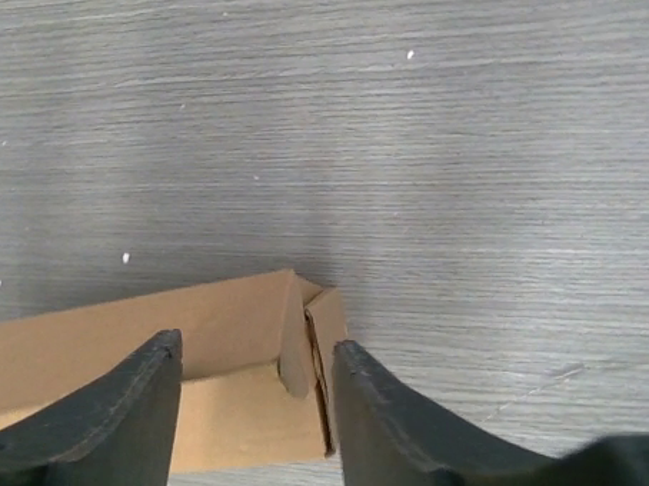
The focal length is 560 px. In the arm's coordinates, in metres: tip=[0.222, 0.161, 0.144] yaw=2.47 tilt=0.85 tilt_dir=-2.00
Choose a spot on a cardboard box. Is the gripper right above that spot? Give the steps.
Cardboard box: pixel (260, 333)
Spot straight below the gripper: (284, 331)
Offset right in the image ≈ -0.009 m
Offset up in the image ≈ -0.001 m
Image right, in the arm's axes = (cos(yaw), sin(yaw)) = (cos(2.47), sin(2.47)) = (-0.783, 0.622)
Image up, in the arm's axes = (-sin(yaw), cos(yaw)) = (-0.622, -0.783)
Move = offset right × image right + offset up × image up = -0.009 × (-0.783, 0.622) + (-0.001) × (-0.622, -0.783) = (0.008, -0.005) m
Goal = tip + move = (0.222, 0.161) + (0.008, -0.005) = (0.230, 0.156) m
Length of the move = √(0.008² + (-0.005)²) = 0.009 m
Lined up (within 0.02 m)? 0.009 < 0.02, so yes
